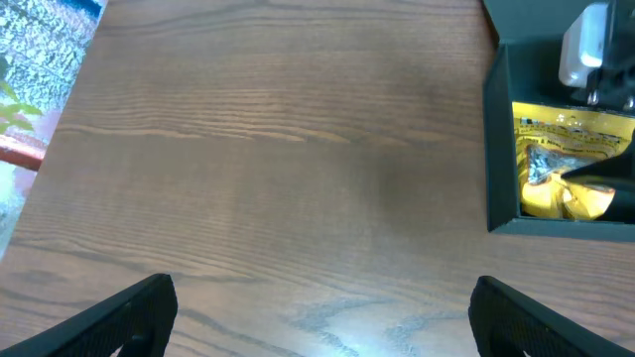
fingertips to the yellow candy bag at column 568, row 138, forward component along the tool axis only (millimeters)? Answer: about 235 mm
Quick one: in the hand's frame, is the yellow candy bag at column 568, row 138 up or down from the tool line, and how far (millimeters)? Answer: down: 32 mm
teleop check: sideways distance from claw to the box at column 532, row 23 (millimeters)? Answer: right: 215 mm
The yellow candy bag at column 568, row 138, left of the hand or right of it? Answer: right
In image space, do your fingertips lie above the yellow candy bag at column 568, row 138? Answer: no
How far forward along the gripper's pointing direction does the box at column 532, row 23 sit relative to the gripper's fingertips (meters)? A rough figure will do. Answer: about 0.29 m
